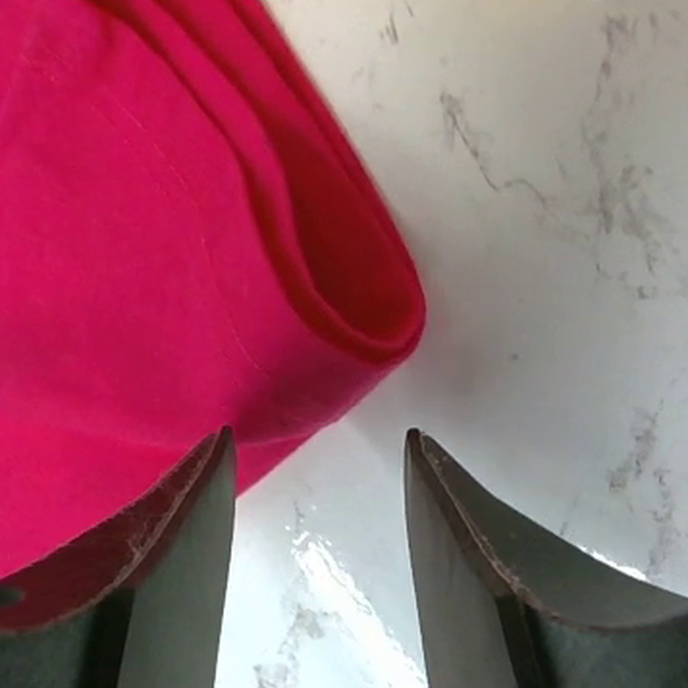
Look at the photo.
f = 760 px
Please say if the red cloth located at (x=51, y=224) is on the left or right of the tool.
left

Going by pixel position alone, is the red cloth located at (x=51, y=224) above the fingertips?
yes

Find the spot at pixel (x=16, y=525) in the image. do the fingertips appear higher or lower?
higher

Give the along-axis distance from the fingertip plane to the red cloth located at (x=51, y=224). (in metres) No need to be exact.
0.07 m

